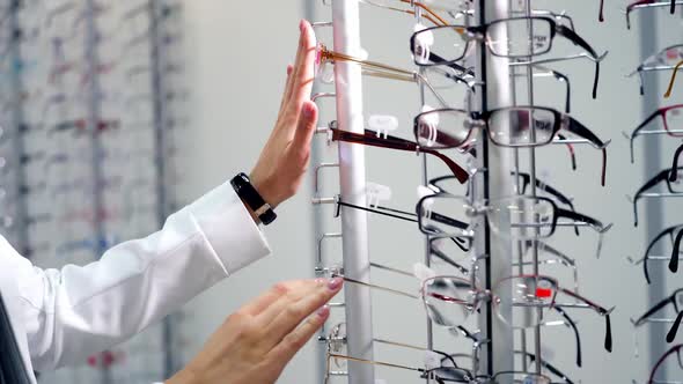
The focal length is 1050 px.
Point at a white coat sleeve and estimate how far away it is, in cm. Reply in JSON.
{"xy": [136, 281], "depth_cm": 111.4}
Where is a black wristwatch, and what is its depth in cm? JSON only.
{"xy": [252, 199], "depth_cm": 112.6}
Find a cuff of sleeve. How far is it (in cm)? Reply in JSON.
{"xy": [229, 228], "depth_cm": 111.9}
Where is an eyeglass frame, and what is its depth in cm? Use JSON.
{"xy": [484, 211], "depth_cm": 87.5}
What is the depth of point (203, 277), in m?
1.13
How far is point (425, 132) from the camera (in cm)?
93.2
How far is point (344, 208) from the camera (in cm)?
109.6
